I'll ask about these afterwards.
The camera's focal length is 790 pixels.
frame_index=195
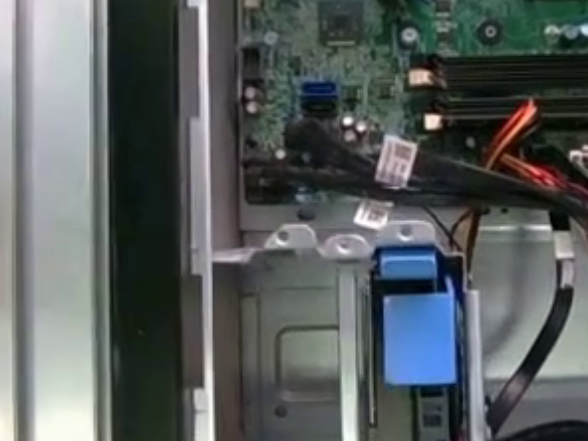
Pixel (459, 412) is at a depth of 0.235 metres.
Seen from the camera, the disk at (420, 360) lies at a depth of 0.230 metres.
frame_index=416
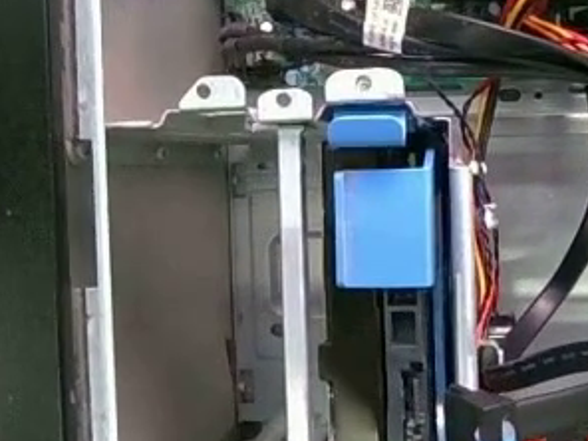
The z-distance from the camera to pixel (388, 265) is 0.172 metres.
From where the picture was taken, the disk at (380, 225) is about 0.172 metres away.
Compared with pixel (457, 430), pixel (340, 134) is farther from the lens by 0.023 metres.
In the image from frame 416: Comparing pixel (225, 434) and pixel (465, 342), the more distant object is pixel (225, 434).
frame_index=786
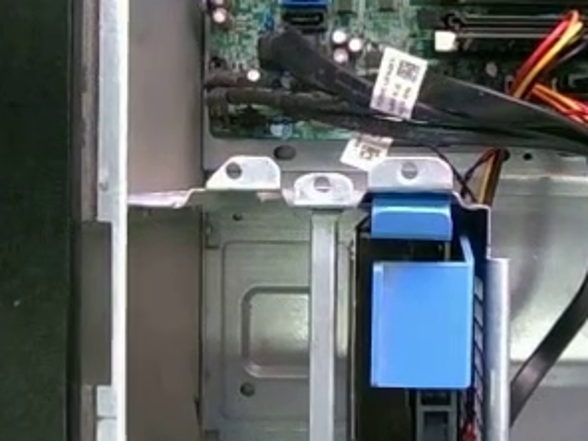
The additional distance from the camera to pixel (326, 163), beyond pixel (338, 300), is 0.138 metres.
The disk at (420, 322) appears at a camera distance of 0.162 metres.
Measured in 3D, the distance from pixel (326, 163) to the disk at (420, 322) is 0.154 metres.
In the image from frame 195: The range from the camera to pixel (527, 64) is 0.355 metres.
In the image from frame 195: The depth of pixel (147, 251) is 0.223 metres.
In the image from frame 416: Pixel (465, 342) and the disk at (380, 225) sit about 0.035 metres from each other.
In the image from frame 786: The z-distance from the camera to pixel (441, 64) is 0.289 metres.
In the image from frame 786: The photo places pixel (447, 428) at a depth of 0.168 metres.
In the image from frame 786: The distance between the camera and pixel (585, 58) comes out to 0.283 metres.
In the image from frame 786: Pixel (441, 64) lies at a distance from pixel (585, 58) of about 0.054 metres.
